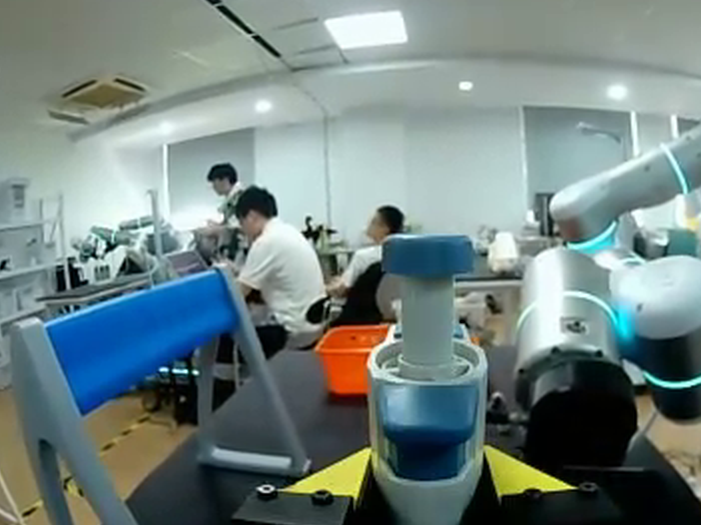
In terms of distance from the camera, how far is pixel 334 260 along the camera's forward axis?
14.746 ft

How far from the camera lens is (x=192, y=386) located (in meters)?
2.438

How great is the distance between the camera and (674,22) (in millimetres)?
2222

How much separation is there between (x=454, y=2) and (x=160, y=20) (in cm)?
210.8

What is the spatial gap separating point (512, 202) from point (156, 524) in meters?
5.468

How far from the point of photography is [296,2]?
2574 mm

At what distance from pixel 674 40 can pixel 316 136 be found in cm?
446.4

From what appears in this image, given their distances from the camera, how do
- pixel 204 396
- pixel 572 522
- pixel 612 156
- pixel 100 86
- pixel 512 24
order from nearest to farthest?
pixel 572 522
pixel 204 396
pixel 512 24
pixel 100 86
pixel 612 156

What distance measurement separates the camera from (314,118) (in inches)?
220.87

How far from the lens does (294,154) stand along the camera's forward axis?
5731mm

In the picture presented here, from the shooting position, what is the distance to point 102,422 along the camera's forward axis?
226.7 centimetres

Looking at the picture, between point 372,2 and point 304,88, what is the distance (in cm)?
178.7

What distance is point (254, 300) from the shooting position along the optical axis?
228.4 centimetres

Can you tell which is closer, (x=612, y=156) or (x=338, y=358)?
(x=338, y=358)

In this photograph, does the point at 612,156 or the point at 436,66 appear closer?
the point at 436,66

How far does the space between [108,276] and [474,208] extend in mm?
4318

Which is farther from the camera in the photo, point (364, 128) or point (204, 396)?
point (364, 128)

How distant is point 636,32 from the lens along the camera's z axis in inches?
102.45

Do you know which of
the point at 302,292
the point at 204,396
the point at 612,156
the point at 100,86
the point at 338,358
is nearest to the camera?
the point at 204,396

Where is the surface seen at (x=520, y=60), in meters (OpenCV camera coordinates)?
(1.561, -2.011, 3.568)

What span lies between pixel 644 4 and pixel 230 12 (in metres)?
2.965

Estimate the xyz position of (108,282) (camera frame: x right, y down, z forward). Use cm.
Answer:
(-211.8, 12.9, 326.3)

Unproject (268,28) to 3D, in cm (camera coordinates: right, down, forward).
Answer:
(-71.0, -183.0, 294.7)
